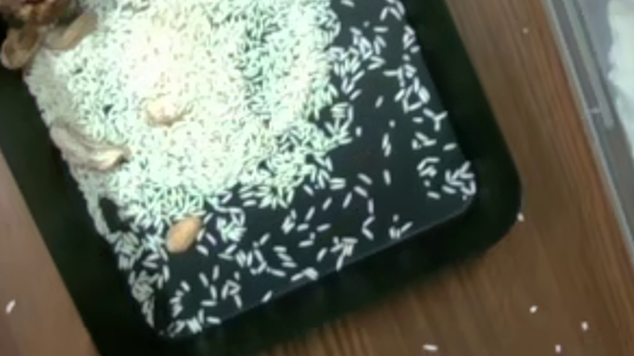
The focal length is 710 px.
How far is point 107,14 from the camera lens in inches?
12.71

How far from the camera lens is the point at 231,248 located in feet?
1.079

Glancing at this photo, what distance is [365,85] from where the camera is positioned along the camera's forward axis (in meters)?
0.324

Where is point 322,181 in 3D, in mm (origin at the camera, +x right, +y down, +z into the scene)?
(3, 1, 327)

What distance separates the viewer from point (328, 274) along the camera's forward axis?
330mm

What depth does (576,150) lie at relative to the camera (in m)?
0.331

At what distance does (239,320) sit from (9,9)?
167mm

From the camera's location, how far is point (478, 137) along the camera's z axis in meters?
0.324

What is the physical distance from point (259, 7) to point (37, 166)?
0.121m

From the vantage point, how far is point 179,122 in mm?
325

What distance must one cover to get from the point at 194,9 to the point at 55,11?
0.059 m

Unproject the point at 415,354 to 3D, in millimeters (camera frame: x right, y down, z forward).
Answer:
(48, 84, 336)

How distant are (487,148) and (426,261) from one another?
6.0 centimetres

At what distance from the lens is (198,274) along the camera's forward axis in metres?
0.330

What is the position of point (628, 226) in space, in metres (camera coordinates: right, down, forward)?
(0.151, 0.024, 0.329)

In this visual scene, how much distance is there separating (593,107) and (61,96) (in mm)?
246

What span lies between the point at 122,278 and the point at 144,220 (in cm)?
2.9

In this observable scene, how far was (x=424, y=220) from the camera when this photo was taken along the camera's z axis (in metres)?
0.328
